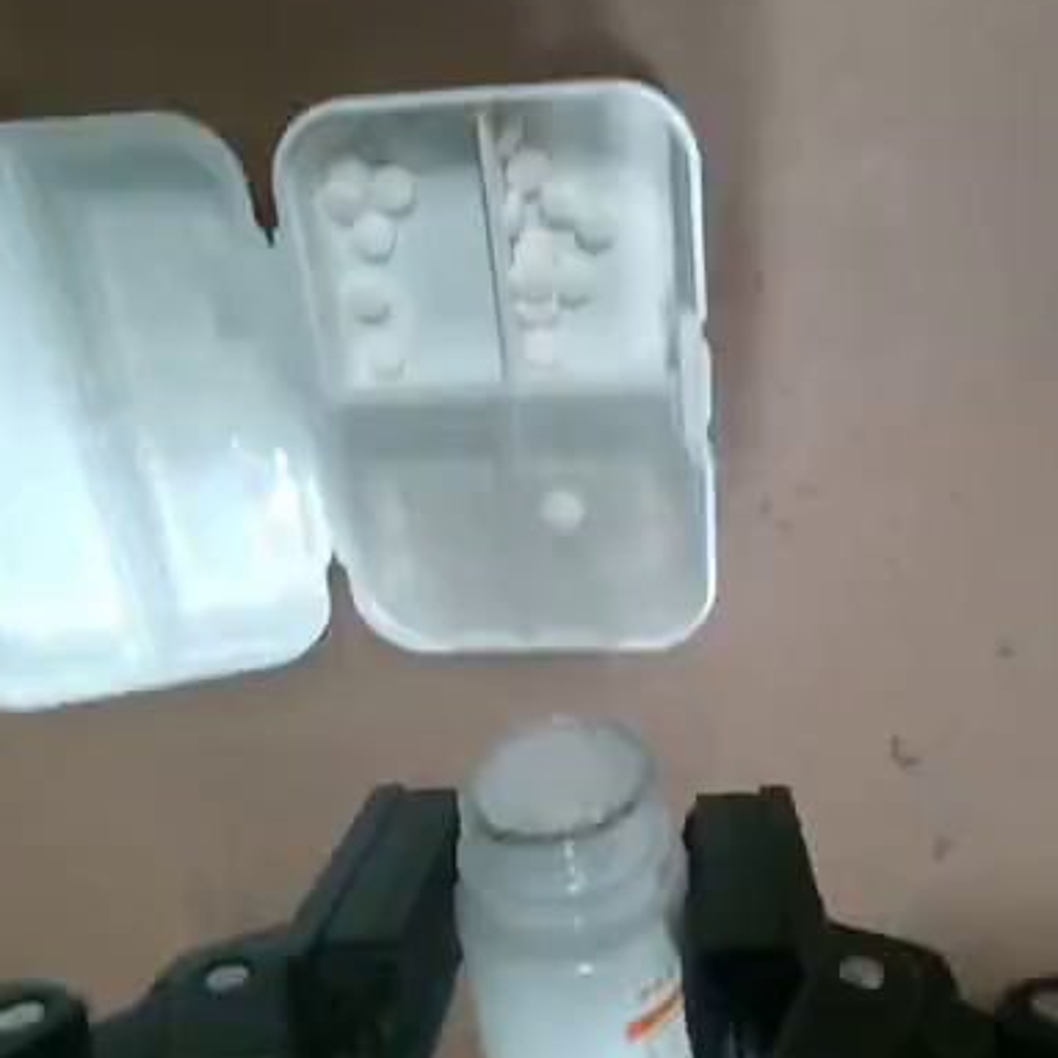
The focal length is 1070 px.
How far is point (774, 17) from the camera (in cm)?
19.5
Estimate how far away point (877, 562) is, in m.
0.246
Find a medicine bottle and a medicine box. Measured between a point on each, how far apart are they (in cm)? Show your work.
Medicine bottle: pixel (562, 993), depth ≈ 12.1 cm
Medicine box: pixel (446, 592), depth ≈ 21.8 cm
Offset across the image ≈ 4.9 cm
Depth offset = 21.8 − 12.1 = 9.7 cm
Distance = √(offset across the image² + depth offset²) = √(4.9² + 9.7²) = 10.9 cm
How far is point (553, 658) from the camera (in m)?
0.249
